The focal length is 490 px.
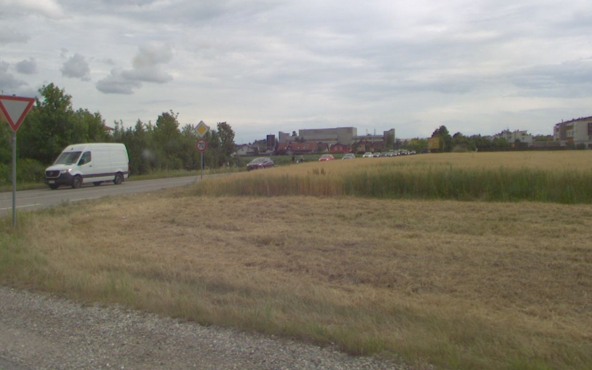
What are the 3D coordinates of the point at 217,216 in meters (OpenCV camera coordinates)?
(-2.02, 0.75, 12.49)

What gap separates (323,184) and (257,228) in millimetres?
7496

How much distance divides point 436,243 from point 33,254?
6.89 metres

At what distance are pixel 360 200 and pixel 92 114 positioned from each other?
39189 mm

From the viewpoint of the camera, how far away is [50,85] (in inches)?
1628

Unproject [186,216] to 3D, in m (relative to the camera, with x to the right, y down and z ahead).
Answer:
(-2.79, 0.76, 12.41)

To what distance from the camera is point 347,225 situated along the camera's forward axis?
11.5 m

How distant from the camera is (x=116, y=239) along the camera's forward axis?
938 centimetres

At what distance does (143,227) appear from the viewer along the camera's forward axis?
10754 millimetres

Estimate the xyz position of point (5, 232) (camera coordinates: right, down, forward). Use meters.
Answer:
(-5.73, 0.91, 9.42)

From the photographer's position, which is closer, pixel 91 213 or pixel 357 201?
pixel 91 213

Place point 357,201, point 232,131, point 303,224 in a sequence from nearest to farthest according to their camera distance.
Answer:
point 303,224, point 357,201, point 232,131

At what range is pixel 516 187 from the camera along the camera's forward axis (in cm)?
1629

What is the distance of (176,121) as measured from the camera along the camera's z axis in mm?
58069

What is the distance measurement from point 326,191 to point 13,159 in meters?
31.5

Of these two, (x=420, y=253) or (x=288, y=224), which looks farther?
(x=288, y=224)

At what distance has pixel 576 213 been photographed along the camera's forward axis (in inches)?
507

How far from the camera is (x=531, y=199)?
15.8 m

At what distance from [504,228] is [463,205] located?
162 inches

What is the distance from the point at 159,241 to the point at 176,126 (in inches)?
2003

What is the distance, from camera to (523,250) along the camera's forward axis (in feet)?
28.5

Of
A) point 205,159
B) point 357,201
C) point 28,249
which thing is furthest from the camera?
point 205,159

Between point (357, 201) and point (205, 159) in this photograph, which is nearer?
point (357, 201)
